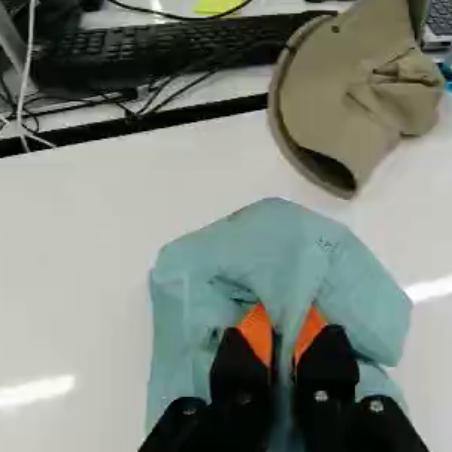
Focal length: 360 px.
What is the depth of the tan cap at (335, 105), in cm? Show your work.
Real size ≈ 21.8 cm
Edge pixels: (273, 135), (431, 61)
Apparent size = sqrt((431 - 273)^2 + (135 - 61)^2) = 174 px
Depth = focal length * real size / apparent size = 360 * 21.8 / 174 = 45.1 cm
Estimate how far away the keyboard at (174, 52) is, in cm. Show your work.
Real size ≈ 31.7 cm
Edge pixels: (32, 64), (283, 43)
Apparent size = sqrt((283 - 32)^2 + (64 - 43)^2) = 252 px
Depth = focal length * real size / apparent size = 360 * 31.7 / 252 = 45.3 cm
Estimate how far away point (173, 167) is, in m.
0.39
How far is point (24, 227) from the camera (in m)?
0.34
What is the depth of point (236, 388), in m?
0.12
